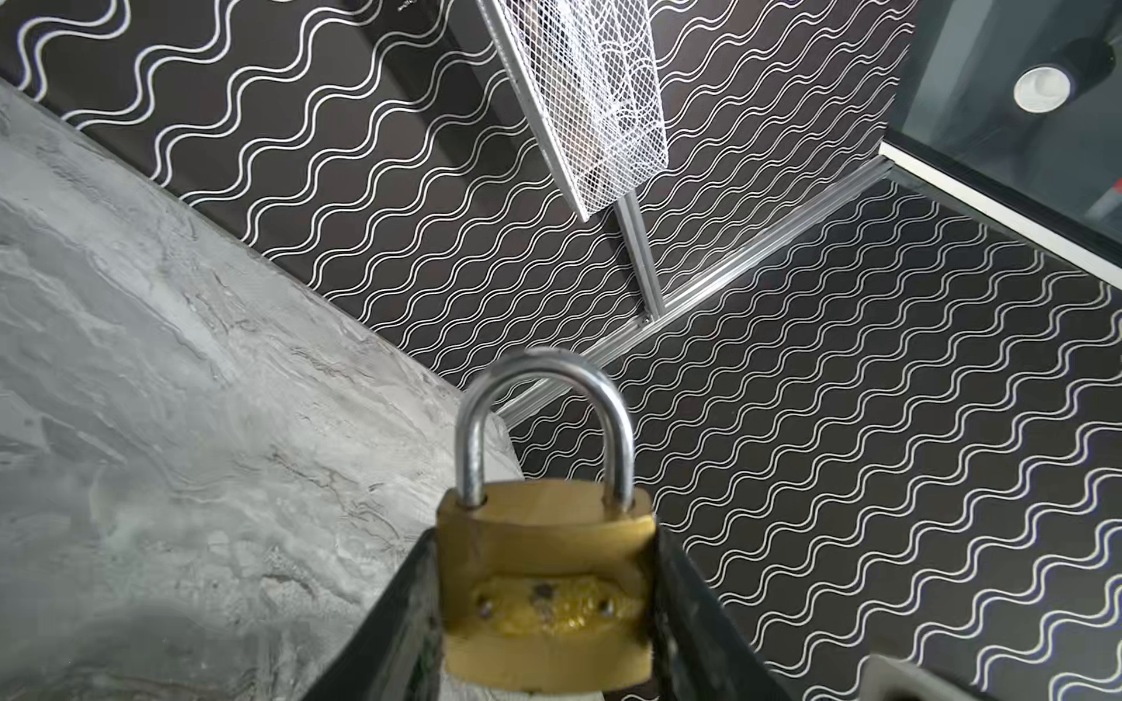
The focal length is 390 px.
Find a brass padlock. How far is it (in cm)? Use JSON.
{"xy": [543, 546], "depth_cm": 7.7}
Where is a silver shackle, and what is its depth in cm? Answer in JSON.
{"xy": [558, 363], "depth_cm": 8.1}
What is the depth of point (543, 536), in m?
0.077
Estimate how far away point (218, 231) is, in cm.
36.9
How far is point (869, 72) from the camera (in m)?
0.660
